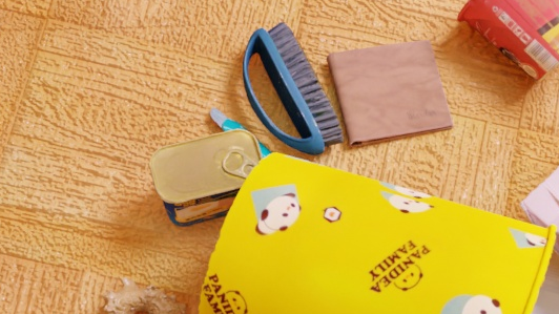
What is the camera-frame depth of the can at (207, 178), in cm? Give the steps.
Edges: (152, 183), (264, 154)
Physical size parallel to the image plane ~ 11.0 cm
Apparent size = sqrt((264 - 152)**2 + (183 - 154)**2) = 116 px
Focal length ~ 960 px
Distance = focal length * physical size / apparent size = 960 * 11.0 / 116 = 91.0 cm
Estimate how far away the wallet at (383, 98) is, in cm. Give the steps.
Edges: (337, 100), (441, 82)
Physical size parallel to the image plane ~ 10.9 cm
Apparent size = sqrt((441 - 337)**2 + (100 - 82)**2) = 106 px
Distance = focal length * physical size / apparent size = 960 * 10.9 / 106 = 98.7 cm
